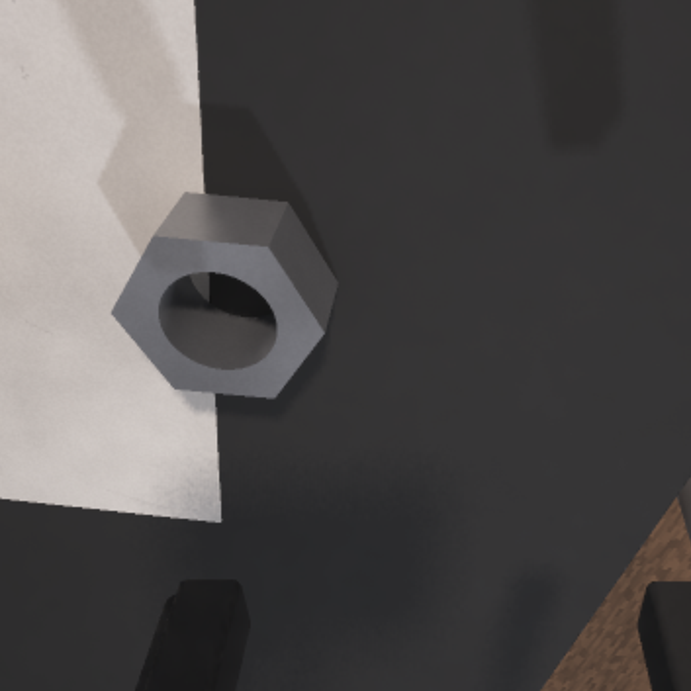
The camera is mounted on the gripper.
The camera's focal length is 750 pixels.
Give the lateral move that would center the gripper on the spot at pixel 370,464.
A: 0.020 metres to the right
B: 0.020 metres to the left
B
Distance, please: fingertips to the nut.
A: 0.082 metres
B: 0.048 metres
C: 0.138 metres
A
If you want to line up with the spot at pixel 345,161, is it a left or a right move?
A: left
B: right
A
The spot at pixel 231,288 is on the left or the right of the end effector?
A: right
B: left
B
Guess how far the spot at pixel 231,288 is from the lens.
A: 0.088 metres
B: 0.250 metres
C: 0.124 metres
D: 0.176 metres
D
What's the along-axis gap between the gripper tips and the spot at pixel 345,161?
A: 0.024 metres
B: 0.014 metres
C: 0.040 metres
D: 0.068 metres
D
